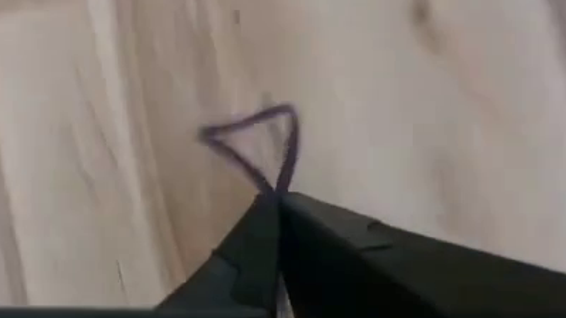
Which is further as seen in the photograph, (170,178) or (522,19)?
(522,19)

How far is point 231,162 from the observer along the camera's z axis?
17.4cm

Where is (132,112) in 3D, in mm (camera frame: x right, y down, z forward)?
(-57, -18, 170)

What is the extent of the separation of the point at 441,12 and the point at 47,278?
0.602 feet

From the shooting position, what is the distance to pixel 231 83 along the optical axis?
0.175 meters

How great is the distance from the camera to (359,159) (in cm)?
18.1

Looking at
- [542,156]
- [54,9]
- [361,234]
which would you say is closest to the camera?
[361,234]

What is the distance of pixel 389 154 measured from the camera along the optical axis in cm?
18.2

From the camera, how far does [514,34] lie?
0.629 feet

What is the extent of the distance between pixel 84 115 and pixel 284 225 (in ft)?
0.360

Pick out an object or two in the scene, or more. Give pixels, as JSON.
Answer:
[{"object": "thin dark-brown rubber band", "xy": [257, 144]}]

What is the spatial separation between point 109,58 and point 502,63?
155 mm

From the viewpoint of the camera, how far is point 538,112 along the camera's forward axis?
19.1cm

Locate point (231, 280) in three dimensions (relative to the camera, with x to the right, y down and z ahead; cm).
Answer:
(-0.8, 1.7, 6.7)

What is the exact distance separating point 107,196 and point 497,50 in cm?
16.3

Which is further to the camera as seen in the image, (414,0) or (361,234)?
(414,0)

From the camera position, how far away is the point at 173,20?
174 millimetres

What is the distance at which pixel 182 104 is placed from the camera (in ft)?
0.566
